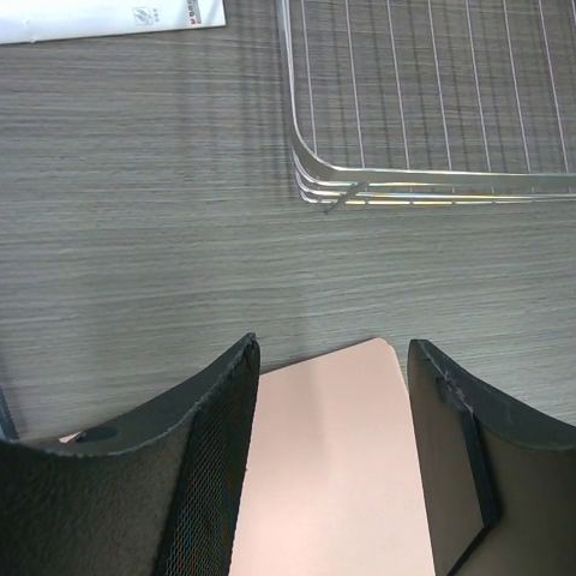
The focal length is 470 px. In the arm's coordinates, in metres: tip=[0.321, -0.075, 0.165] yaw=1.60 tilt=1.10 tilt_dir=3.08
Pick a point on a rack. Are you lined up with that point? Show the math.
Rack: at (491, 120)
Going straight down, the gripper lands at: (295, 368)
Gap right in the picture ≈ 0.141 m
Gap up in the picture ≈ 0.184 m
Picture right, in the arm's axes = (cos(yaw), sin(yaw)) = (cos(1.60), sin(1.60)) = (-0.029, 1.000)
Picture up, in the arm's axes = (-sin(yaw), cos(yaw)) = (-1.000, -0.029)
Move = gap right * picture right + gap up * picture up = 0.141 * (-0.029, 1.000) + 0.184 * (-1.000, -0.029) = (-0.188, 0.136) m
Goal = tip + move = (0.321, -0.075) + (-0.188, 0.136) = (0.133, 0.061) m
Distance to move = sqrt((-0.188)^2 + 0.136^2) = 0.232 m
Lined up (within 0.02 m)? 0.232 >= 0.02, so no
